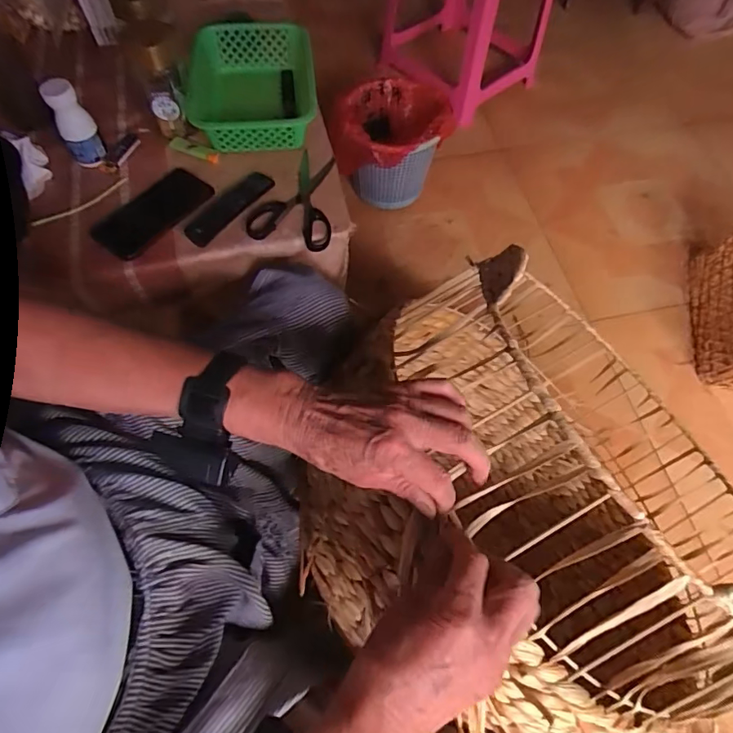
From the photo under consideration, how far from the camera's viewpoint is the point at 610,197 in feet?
4.186

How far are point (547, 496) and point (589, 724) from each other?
47.5 centimetres

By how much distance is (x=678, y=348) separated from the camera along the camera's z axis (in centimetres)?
109.9

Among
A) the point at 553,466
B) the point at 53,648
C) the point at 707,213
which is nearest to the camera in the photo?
the point at 53,648

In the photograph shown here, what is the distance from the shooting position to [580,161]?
1.335 meters

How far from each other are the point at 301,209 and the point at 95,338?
0.385 meters

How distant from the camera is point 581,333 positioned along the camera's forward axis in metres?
0.761

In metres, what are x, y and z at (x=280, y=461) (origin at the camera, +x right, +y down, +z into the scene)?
(-0.102, 0.113, 0.577)

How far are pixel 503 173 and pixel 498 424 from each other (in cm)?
77.3

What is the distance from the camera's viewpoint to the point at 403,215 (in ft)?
4.097

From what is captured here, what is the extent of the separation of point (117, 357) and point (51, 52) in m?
0.786

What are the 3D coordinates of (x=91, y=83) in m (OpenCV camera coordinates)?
(-0.451, -0.463, 0.795)

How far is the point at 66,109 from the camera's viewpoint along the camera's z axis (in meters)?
0.638

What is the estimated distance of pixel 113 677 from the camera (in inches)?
13.05

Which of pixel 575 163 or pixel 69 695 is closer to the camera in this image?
pixel 69 695

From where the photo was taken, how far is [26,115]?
73.5 centimetres

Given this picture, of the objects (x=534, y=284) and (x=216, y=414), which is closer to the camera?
(x=216, y=414)

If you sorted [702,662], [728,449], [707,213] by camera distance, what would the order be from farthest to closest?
[707,213]
[728,449]
[702,662]

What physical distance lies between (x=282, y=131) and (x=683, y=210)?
112.6 cm

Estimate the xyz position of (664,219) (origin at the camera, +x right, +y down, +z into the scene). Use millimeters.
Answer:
(772, -379, 1257)

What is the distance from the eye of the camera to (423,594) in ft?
1.090

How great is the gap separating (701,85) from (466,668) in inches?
74.38

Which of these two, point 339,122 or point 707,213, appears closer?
point 339,122
